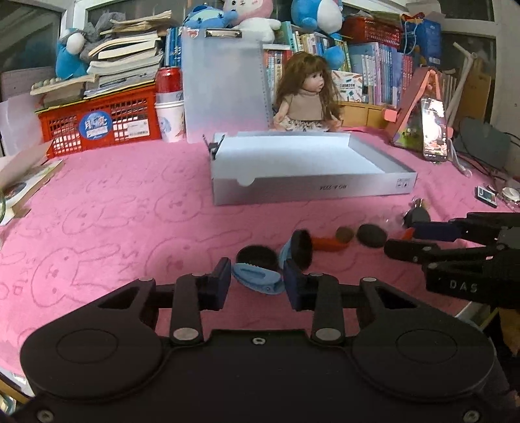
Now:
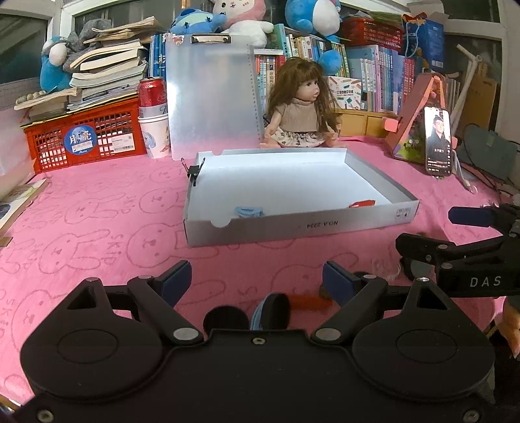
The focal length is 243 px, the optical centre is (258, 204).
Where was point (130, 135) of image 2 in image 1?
[145, 121]
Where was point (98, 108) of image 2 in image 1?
[115, 94]
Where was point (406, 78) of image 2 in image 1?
[404, 74]
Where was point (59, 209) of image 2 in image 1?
[79, 183]
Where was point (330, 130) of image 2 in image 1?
[334, 119]
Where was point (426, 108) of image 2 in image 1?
[423, 99]
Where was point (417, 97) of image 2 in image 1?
[414, 90]
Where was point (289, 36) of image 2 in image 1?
[295, 33]
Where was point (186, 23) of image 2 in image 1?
[199, 18]
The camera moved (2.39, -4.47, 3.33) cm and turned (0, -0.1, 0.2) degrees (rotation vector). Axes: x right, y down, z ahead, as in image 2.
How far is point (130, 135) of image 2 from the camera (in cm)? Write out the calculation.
Same point in image 1: (145, 121)
Lens distortion: too large to triangulate
Depth by eye ~ 53.0 cm
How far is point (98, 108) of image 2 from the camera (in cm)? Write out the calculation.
Same point in image 1: (115, 94)
Lens distortion: too large to triangulate
Depth by eye ~ 46.3 cm
